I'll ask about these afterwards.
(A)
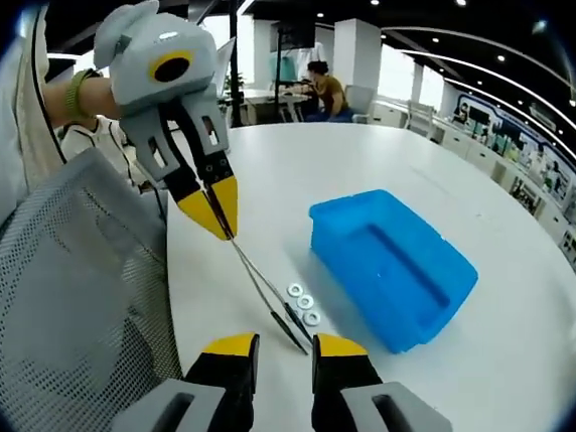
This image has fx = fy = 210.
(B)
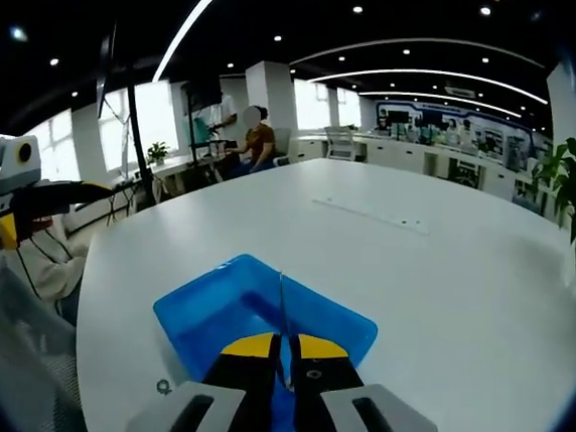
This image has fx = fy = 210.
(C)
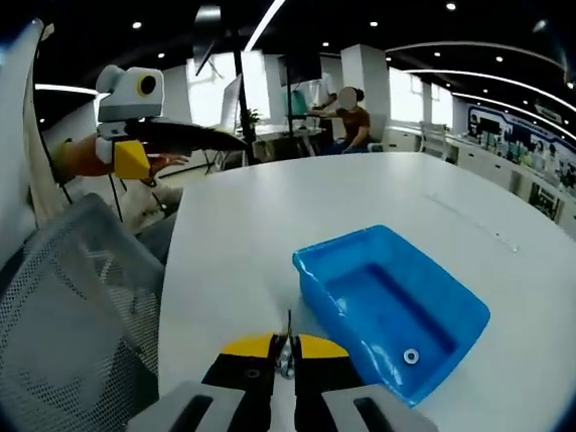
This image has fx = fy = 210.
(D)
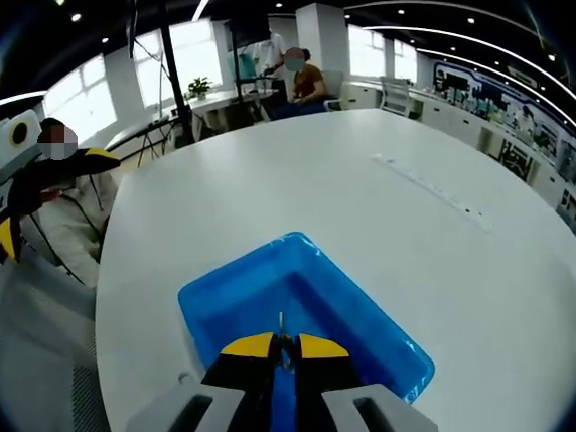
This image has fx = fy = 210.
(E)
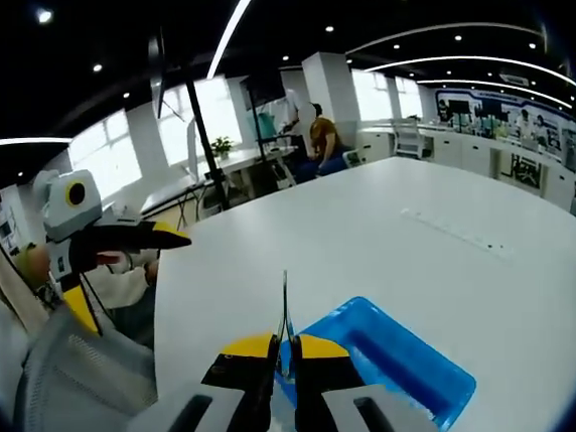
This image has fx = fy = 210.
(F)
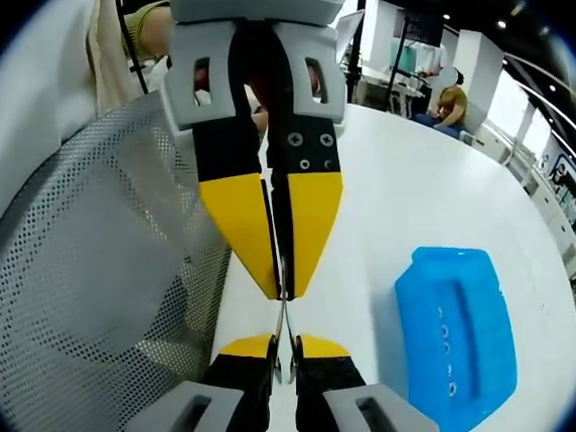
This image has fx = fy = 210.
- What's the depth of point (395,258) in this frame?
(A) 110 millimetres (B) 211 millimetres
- (B) 211 millimetres
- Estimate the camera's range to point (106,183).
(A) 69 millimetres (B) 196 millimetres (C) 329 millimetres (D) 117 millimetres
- (D) 117 millimetres
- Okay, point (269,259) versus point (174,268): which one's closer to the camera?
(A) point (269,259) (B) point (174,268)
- (A) point (269,259)
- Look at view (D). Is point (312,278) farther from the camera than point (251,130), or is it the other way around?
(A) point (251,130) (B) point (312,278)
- (A) point (251,130)
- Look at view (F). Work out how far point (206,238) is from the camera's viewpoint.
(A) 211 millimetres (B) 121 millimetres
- (A) 211 millimetres
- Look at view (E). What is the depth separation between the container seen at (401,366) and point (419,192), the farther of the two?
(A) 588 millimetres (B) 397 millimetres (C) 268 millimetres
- (B) 397 millimetres
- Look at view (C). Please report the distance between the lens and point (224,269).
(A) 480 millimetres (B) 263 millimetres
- (B) 263 millimetres
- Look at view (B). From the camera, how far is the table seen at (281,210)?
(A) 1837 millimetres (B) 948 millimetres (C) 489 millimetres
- (C) 489 millimetres
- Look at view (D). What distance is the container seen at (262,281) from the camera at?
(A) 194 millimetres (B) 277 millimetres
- (A) 194 millimetres
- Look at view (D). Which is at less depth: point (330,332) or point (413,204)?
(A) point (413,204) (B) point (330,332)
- (B) point (330,332)
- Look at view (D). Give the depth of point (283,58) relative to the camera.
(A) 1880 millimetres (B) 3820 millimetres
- (A) 1880 millimetres
